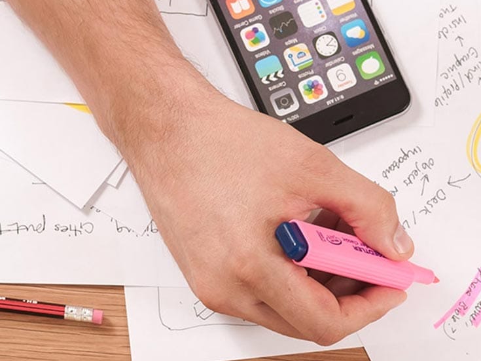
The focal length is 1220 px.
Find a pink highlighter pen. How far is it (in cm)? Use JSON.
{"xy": [345, 257], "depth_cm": 49.4}
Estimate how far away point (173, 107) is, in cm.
51.3
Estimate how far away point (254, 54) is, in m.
0.572
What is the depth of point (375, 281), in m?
0.518
